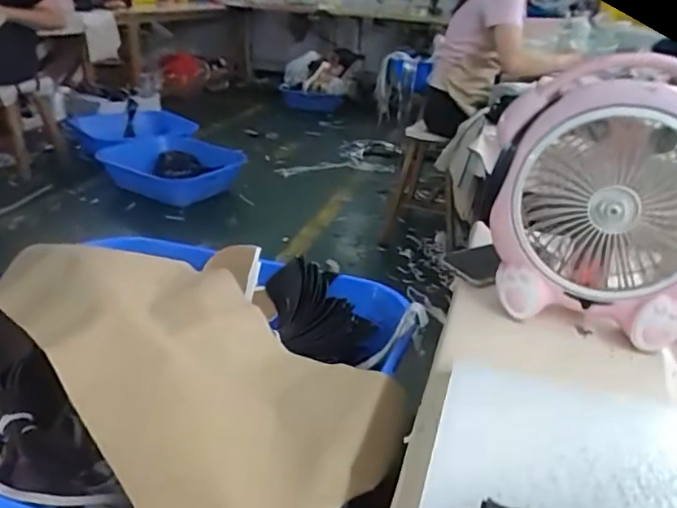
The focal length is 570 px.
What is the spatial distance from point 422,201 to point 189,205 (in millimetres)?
1033

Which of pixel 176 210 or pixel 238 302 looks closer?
pixel 238 302

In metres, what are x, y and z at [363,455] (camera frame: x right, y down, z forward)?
(0.022, 0.176, 0.497)

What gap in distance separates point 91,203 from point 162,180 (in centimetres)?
30.7

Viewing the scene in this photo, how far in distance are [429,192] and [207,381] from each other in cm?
198.1

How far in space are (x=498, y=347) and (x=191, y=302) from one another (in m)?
0.380

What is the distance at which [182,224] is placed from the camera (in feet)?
8.061

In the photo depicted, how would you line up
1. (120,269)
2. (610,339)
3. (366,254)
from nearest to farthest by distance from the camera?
1. (610,339)
2. (120,269)
3. (366,254)

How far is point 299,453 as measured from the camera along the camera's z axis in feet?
1.694

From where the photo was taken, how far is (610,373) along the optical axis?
53.8 centimetres

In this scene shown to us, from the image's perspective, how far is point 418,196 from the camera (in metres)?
2.525

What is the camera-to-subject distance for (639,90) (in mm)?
540

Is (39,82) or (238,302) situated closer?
(238,302)

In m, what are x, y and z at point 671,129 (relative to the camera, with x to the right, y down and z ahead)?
(0.314, -0.117, 0.523)

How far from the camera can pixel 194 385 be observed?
0.573 m

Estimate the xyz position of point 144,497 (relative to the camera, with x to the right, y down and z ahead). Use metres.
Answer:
(-0.155, 0.194, 0.463)

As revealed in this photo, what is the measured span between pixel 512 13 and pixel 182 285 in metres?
1.684

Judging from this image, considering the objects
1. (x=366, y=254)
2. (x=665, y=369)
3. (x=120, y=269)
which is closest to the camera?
(x=665, y=369)

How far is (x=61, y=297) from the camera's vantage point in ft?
2.101

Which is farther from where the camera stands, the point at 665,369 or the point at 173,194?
the point at 173,194

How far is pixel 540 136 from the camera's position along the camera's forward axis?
56.8 centimetres

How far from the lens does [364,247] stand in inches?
92.51

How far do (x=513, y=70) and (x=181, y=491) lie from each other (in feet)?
6.216
